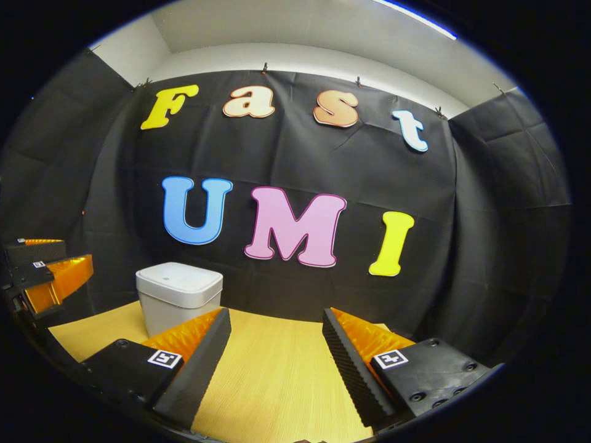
The point at (343, 332) and the point at (159, 247): how much farther off is the second one?
A. 64.1 centimeters
B. 125.2 centimeters
=> A.
